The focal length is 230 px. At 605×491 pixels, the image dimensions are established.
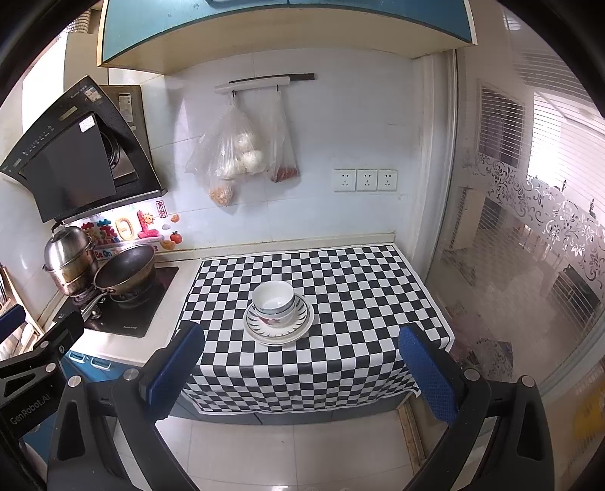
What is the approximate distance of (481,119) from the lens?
50.9 centimetres

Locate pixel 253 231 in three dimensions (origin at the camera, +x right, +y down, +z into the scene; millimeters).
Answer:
(-219, -64, 1034)

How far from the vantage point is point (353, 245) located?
3.435ft

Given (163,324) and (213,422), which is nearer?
(163,324)

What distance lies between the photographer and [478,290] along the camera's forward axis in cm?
62.3

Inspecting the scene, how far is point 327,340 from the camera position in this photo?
621 mm

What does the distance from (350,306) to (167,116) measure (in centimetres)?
101.4

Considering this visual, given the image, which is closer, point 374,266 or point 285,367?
point 285,367

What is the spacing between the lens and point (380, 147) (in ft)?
2.921

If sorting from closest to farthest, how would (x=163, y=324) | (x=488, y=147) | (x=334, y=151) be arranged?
(x=488, y=147) < (x=163, y=324) < (x=334, y=151)

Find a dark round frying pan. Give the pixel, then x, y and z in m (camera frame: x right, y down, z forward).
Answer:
(125, 268), at (-0.841, 0.097, 0.874)

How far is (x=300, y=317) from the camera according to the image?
64.7 cm

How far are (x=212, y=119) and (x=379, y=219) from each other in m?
0.852

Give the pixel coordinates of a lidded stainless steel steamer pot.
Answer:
(68,257)

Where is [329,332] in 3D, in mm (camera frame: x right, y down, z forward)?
(78, 254, 645)

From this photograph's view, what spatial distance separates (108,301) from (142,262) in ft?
0.869

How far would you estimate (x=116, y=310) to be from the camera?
74.4 centimetres

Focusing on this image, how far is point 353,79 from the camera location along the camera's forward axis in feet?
2.421

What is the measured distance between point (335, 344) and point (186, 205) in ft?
2.709
